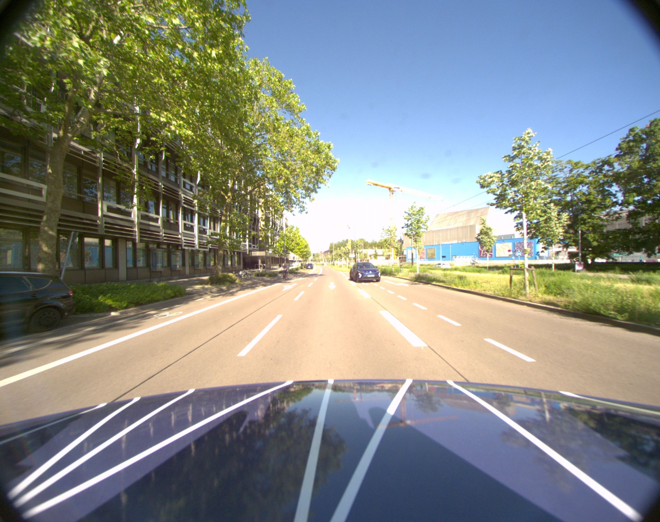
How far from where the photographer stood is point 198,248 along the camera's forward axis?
78.5 feet

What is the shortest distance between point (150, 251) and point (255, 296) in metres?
13.1

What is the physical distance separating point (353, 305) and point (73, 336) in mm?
8203

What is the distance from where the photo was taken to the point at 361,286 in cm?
1565

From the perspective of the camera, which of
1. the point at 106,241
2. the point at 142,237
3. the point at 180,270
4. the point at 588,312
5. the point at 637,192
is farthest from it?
the point at 637,192

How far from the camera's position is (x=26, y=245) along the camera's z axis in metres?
11.4

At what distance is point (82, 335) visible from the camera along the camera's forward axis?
19.9 feet

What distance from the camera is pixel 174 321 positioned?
7.31 metres

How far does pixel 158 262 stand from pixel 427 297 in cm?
2157

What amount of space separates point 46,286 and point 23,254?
919cm

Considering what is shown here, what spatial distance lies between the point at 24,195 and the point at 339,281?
18.5 m

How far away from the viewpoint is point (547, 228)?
60.5 ft

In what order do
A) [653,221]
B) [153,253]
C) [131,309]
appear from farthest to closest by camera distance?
[653,221] > [153,253] > [131,309]

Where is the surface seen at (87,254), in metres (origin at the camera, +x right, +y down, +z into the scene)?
(-17.11, -0.61, 16.25)

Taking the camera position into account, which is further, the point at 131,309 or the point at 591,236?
the point at 591,236

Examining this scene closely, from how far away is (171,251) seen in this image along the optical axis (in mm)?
21536

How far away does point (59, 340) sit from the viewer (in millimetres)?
5770

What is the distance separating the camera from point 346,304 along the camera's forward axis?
9.11 metres

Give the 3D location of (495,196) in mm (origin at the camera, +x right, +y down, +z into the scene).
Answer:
(6810, -2764, 9593)

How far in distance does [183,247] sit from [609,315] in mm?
26110

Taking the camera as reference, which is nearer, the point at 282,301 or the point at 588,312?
the point at 588,312

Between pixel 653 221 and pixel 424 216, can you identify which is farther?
pixel 653 221

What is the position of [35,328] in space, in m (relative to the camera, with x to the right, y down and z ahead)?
(-7.31, 1.59, 5.72)
